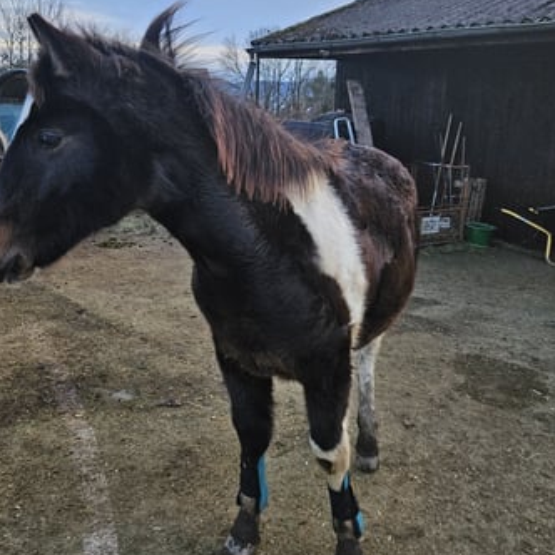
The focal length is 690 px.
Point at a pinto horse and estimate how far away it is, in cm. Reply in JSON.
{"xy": [234, 228], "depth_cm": 201.7}
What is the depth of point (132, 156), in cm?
191.4
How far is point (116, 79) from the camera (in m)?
1.89
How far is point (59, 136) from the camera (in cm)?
187.5
